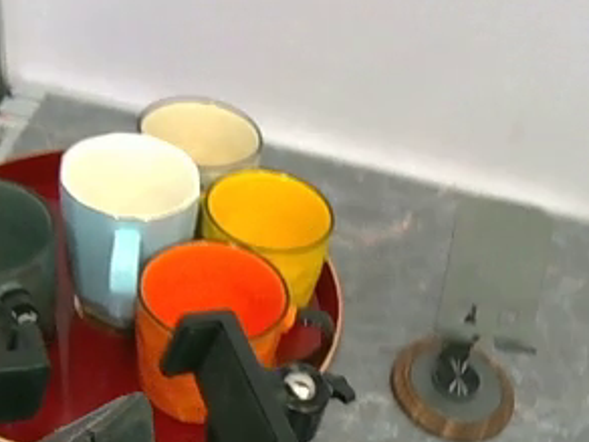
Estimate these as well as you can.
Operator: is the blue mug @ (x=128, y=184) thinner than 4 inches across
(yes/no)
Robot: Yes
